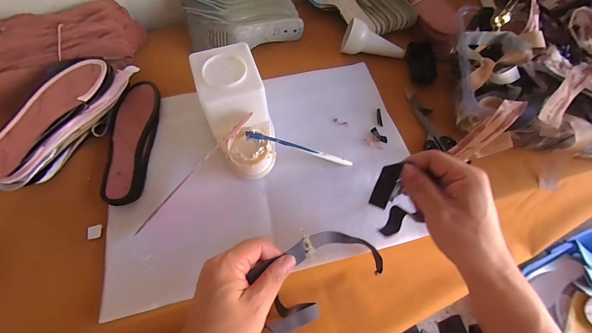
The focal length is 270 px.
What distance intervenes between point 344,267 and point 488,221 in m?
0.294

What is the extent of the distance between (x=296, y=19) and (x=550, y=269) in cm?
116.4

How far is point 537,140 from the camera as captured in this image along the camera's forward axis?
46.3 cm

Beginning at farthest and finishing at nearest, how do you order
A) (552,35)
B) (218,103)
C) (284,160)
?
1. (552,35)
2. (284,160)
3. (218,103)

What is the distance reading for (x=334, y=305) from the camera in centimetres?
45.1

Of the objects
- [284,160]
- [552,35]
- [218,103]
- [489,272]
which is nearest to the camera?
[489,272]

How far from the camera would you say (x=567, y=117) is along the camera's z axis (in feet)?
1.282

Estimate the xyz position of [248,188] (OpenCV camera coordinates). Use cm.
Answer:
(-7.9, 3.6, 44.3)

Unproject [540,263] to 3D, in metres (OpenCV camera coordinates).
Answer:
(0.860, 0.342, 0.939)

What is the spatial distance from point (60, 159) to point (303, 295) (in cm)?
47.1

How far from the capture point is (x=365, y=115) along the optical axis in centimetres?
50.8

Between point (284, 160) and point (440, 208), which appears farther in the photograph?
point (284, 160)

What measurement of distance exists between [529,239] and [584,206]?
0.132m

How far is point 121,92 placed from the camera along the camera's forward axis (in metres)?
0.489

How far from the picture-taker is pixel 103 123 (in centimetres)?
49.0

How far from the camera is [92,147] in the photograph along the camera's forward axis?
19.15 inches

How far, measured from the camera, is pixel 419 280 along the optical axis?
471 millimetres

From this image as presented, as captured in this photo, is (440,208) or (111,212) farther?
(111,212)

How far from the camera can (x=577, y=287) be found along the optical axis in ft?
2.909

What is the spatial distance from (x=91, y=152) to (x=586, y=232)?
1.524 metres

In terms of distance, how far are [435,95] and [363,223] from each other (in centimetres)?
30.4

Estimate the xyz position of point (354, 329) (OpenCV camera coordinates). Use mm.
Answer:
(94, 263, 429)

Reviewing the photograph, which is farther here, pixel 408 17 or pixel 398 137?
pixel 408 17
